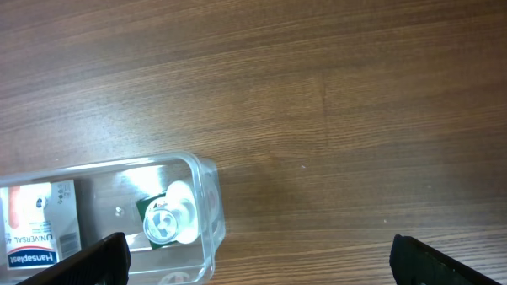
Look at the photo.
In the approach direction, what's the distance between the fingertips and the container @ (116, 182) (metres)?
I'd say 0.247 m.
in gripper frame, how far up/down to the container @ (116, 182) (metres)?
The gripper should go 0.130 m down.
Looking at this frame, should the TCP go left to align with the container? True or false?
True.
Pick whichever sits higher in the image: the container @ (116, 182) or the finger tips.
In the image, the container @ (116, 182) appears higher than the finger tips.
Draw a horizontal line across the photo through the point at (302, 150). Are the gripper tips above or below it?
In the photo, the gripper tips are below the point at (302, 150).
